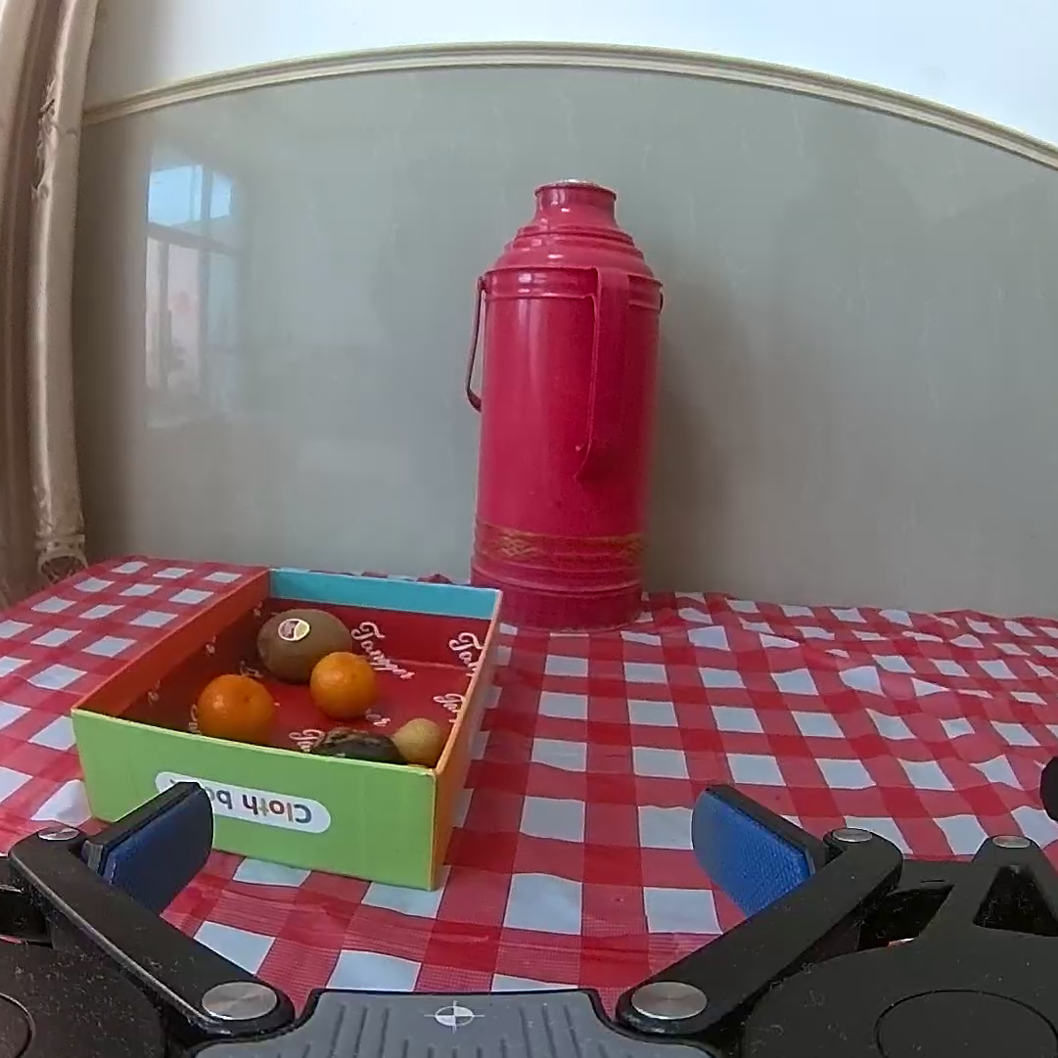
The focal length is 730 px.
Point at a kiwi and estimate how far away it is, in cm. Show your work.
Location: (295, 637)
Opposite edges: (263, 666), (335, 617)
Size in pixels = √((335 − 263)² + (666 − 617)²) = 87 px
Physical size ≈ 5.6 cm
Depth = focal length × physical size ÷ size in pixels = 730 × 5.6 ÷ 87 = 47.0 cm
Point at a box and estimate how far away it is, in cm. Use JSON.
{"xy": [284, 805], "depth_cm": 28.2}
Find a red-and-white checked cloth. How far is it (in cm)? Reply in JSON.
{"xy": [920, 730], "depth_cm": 41.7}
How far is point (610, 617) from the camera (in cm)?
59.5
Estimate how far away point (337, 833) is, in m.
0.283
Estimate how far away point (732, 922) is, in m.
0.265
